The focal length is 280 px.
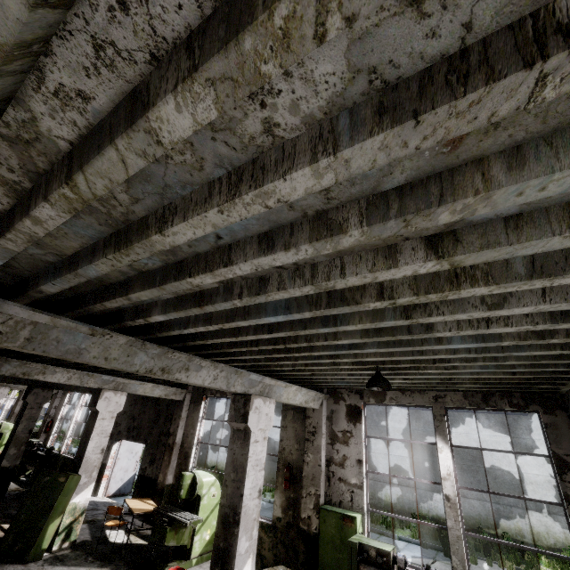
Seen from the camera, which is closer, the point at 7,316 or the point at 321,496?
the point at 7,316

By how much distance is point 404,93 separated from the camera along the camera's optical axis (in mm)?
1062

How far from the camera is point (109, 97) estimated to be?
123cm

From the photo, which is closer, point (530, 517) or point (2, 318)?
point (2, 318)

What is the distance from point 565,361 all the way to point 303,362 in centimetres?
361

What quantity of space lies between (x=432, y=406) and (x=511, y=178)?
7.09 meters

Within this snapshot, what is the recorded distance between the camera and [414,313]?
2785 millimetres

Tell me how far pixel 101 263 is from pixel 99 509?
13.1 meters

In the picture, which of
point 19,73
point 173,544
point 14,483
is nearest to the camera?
point 19,73

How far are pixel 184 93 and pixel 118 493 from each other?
1683 centimetres

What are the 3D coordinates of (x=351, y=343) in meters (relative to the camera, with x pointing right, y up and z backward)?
(0.96, -0.84, -4.11)

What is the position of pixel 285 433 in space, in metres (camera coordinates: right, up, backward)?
(0.01, -4.46, -8.57)

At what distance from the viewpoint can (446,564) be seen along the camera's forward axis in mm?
9164

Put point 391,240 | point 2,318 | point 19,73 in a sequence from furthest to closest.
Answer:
point 2,318 → point 391,240 → point 19,73

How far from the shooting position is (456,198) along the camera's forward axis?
137 cm

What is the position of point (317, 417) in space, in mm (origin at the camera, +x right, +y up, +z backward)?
(912, -3709, -7992)

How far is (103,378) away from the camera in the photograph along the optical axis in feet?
29.2

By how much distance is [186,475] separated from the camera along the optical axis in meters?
7.85

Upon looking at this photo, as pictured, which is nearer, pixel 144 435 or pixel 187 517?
pixel 187 517

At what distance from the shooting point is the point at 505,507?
12.3m

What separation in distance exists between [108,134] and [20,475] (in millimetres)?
19873

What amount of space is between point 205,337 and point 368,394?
530 cm

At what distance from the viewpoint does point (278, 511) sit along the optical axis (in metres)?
7.76
